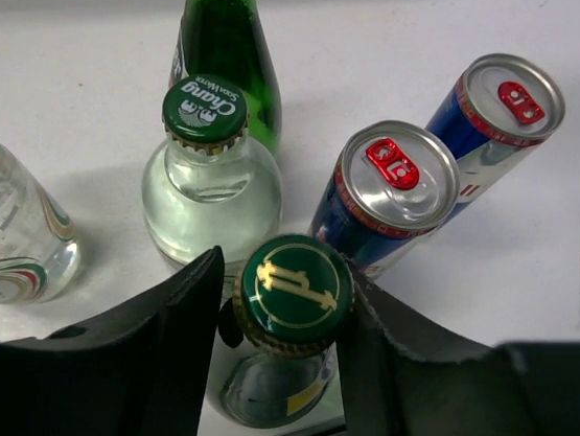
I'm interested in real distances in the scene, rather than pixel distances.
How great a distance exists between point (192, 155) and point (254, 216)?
0.041m

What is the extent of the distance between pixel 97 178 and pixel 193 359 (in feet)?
0.748

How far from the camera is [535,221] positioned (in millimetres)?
327

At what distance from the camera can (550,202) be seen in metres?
0.336

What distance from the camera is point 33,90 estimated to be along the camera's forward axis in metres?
0.319

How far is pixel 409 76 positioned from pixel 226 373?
326mm

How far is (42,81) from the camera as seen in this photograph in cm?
32.3

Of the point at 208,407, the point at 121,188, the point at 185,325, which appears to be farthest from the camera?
the point at 121,188

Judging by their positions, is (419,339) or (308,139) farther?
(308,139)

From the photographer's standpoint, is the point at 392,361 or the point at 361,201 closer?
the point at 392,361

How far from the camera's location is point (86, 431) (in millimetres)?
59

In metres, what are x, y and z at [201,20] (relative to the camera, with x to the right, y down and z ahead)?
(-0.036, -0.080, 0.165)

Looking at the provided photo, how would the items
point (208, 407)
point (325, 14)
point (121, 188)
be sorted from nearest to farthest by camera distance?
point (208, 407) → point (121, 188) → point (325, 14)

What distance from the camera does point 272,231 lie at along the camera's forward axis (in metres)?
0.179

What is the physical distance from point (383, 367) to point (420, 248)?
253 mm

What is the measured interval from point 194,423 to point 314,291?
0.167ft

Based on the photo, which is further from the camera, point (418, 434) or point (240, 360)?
point (240, 360)

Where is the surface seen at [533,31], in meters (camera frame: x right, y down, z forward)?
(0.256, -0.196, 0.421)

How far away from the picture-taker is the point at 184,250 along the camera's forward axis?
6.57 inches

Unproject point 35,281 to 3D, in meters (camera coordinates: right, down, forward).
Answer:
(-0.136, 0.034, 0.217)

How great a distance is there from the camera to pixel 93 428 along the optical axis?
61 mm

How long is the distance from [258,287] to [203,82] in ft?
0.231

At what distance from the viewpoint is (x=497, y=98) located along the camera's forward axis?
19.5 centimetres
